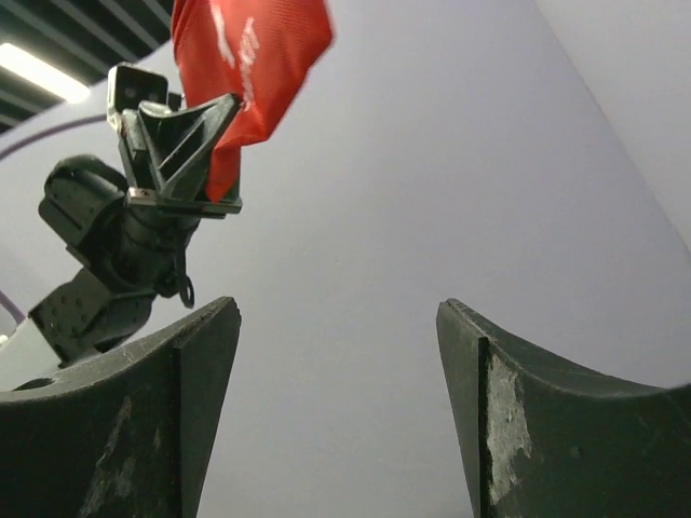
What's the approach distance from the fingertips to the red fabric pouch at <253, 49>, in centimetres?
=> It's 11.4 cm.
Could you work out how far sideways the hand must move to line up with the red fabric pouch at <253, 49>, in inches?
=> Looks like 1.7 in left.
